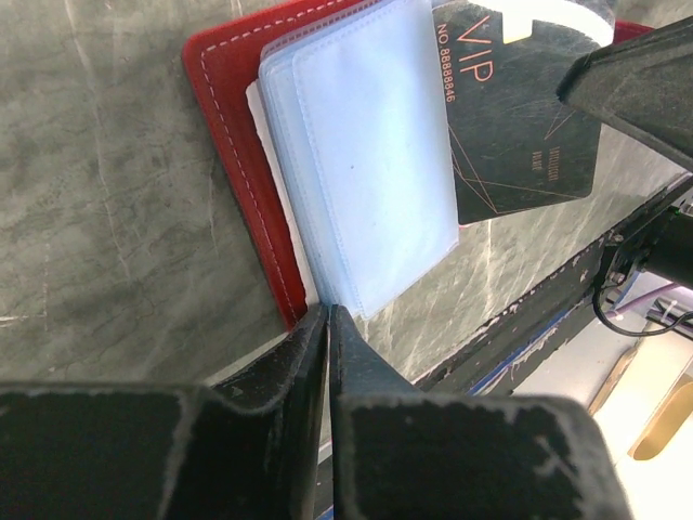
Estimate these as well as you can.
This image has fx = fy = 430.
[request] At what distance from the camera does the card holder seen at column 352, row 91 appear in centimeters?
[reply] 10.8
